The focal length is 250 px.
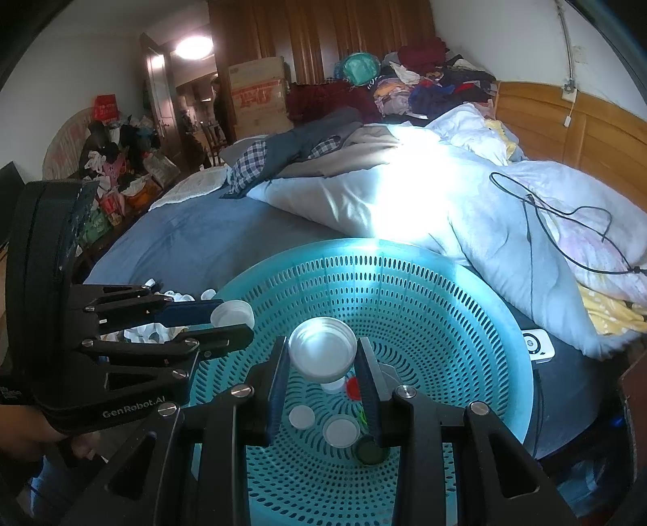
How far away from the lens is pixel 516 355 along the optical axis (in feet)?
0.582

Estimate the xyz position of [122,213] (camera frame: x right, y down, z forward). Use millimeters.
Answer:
(-1379, -463, 1294)

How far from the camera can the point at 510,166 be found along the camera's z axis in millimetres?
587

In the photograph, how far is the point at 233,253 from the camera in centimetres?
56.7

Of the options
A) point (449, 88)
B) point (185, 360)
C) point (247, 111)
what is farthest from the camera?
point (247, 111)

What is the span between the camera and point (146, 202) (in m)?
1.472

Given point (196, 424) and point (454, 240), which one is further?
point (454, 240)

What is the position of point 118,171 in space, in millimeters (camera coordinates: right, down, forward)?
(-1505, -807, 1280)

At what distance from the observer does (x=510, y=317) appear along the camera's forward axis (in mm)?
205

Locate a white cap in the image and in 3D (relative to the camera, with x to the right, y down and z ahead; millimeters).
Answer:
[322, 352], at (2, 34, 113)

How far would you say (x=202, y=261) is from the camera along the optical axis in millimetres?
559

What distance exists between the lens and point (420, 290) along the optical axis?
0.321 m

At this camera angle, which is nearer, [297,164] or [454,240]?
[454,240]

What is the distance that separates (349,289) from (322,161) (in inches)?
23.79

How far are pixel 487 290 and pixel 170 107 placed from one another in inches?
116.81

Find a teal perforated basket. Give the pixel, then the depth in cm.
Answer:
(465,307), 26.7 cm

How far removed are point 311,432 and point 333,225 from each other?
0.479 m

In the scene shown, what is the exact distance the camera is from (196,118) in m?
2.425

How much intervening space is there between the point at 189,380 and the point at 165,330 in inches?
12.02
